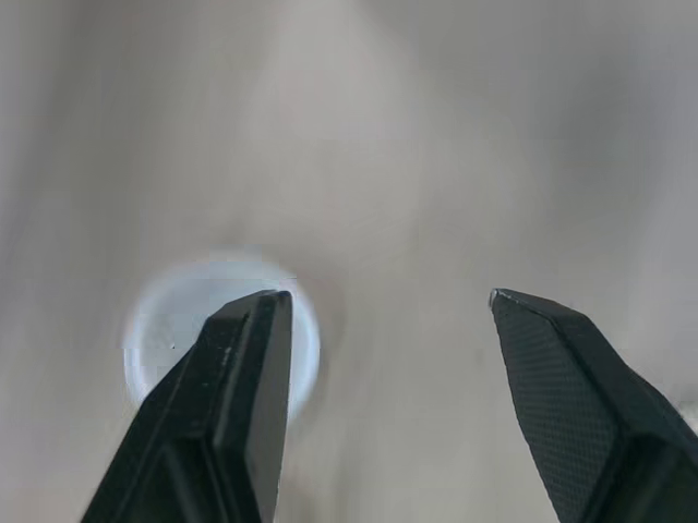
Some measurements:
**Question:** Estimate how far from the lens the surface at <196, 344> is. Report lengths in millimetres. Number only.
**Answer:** 70

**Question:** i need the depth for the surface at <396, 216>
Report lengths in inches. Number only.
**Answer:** 6.8

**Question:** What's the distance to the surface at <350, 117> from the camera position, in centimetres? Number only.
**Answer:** 16.9

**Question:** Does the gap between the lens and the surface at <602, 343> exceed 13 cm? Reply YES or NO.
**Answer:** NO.

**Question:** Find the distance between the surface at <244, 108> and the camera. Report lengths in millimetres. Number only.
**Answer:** 160

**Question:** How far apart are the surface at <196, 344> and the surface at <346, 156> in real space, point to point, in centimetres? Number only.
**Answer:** 11.6

